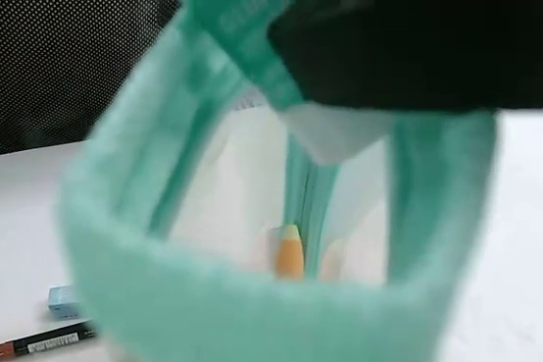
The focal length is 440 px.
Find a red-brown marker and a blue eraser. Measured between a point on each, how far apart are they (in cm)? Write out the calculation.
Red-brown marker: at (34, 343), depth ~ 26.8 cm
Blue eraser: at (64, 299), depth ~ 28.6 cm
Gap across the image ~ 2.6 cm
Depth gap = 28.6 - 26.8 = 1.8 cm
Total distance = sqrt(gap across the image**2 + depth gap**2) = sqrt(2.6**2 + 1.8**2) = 3.2 cm
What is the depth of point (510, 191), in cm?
42.4
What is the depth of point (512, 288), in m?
0.326
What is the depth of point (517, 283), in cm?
33.0
